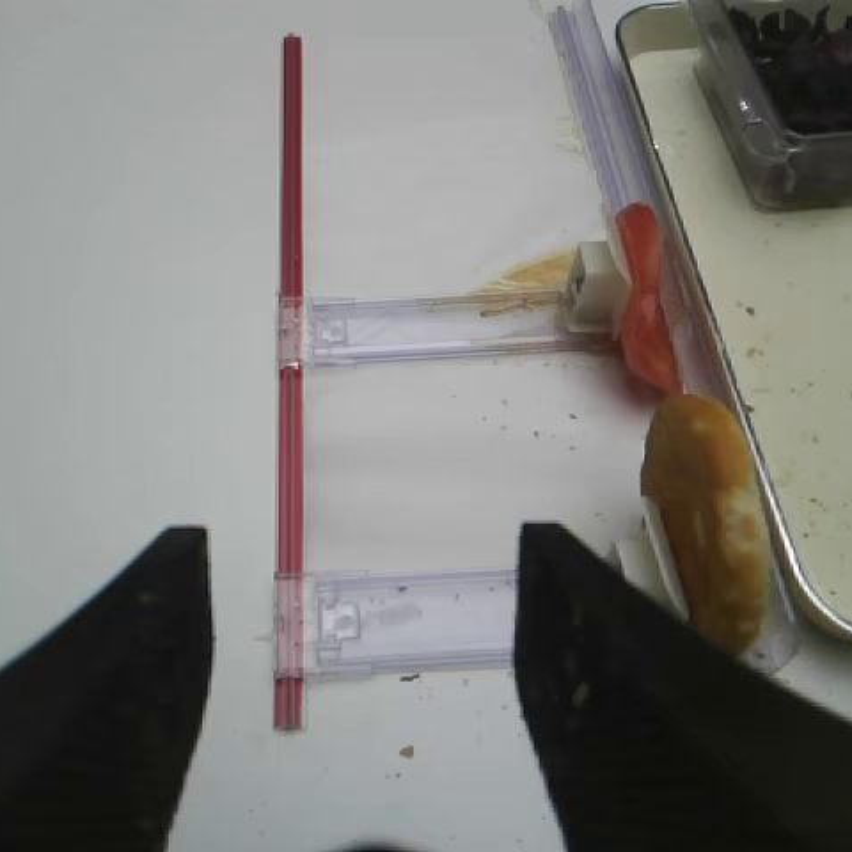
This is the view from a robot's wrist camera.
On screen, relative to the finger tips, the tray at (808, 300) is higher.
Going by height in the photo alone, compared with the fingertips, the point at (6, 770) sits lower.
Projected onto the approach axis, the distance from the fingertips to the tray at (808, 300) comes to 287 mm.
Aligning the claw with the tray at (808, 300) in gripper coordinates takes 210 mm right and 41 mm down.
